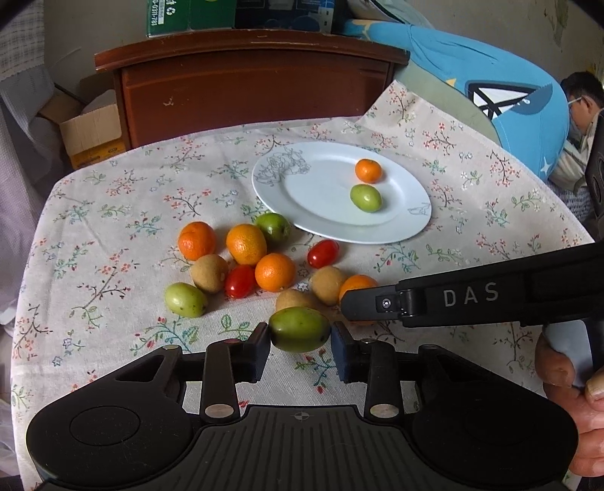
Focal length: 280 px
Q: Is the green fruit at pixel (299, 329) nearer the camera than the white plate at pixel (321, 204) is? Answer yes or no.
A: Yes
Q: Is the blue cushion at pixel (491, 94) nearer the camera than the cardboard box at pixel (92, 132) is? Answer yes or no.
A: Yes
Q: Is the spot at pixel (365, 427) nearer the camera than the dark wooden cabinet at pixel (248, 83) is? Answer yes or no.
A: Yes
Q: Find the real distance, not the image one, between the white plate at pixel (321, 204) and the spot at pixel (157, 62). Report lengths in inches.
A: 11.4 in
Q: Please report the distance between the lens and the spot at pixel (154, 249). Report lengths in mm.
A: 230 mm
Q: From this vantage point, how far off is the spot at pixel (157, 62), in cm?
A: 26.1 cm
